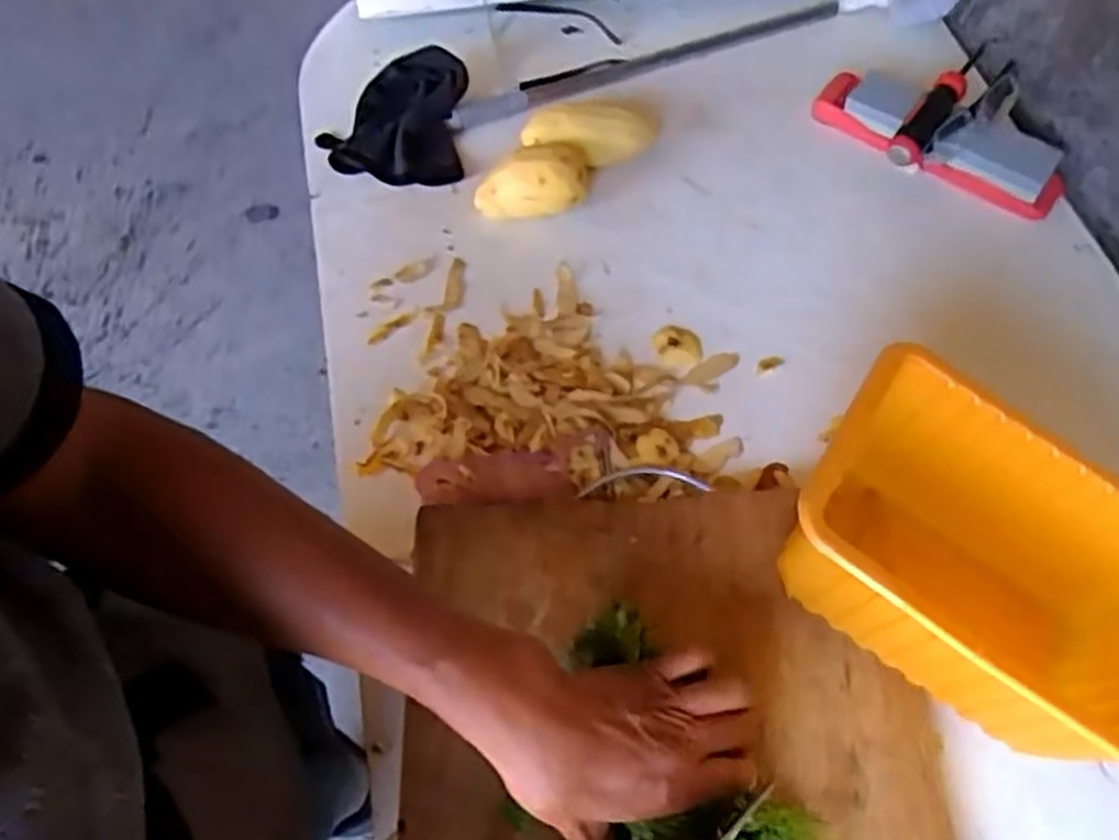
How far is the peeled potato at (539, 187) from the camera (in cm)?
76.7
